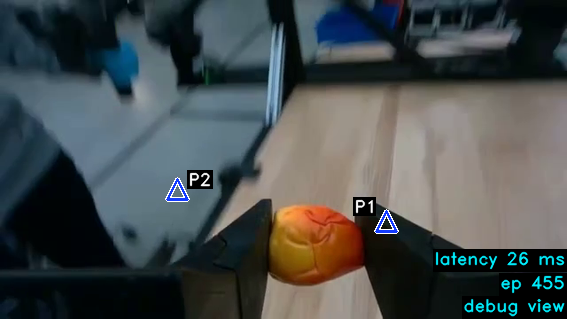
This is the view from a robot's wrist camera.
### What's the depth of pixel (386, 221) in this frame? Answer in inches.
I'd say 3.3 inches.

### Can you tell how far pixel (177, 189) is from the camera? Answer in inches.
Its depth is about 64.4 inches.

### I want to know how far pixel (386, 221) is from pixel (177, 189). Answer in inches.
Roughly 66.5 inches in a straight line.

